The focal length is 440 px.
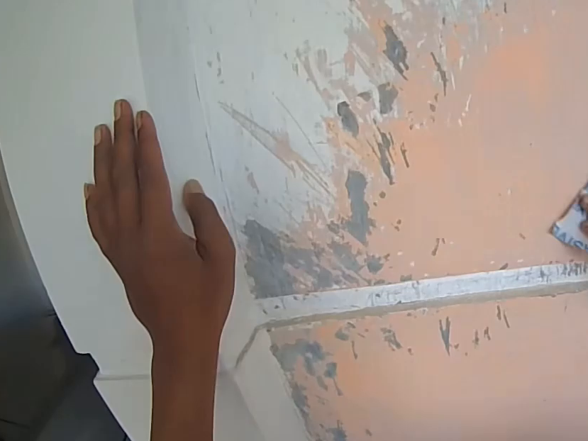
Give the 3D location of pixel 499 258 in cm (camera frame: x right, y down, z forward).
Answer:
(15.8, 2.8, 31.0)

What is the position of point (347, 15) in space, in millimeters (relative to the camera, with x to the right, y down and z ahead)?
(26, -140, 274)

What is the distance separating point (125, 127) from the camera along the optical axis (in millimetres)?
250

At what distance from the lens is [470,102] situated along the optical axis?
0.905 ft

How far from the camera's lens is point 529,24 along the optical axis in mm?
246

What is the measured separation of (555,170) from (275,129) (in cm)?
20.7

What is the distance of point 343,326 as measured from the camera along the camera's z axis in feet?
1.18

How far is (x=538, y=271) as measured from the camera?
0.32 meters

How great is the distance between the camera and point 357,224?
32.6 centimetres

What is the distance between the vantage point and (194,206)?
0.28 meters

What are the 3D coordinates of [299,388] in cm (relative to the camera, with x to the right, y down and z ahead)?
(0.0, 15.7, 39.6)

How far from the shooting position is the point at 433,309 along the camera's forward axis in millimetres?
339

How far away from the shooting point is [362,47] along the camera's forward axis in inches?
11.03
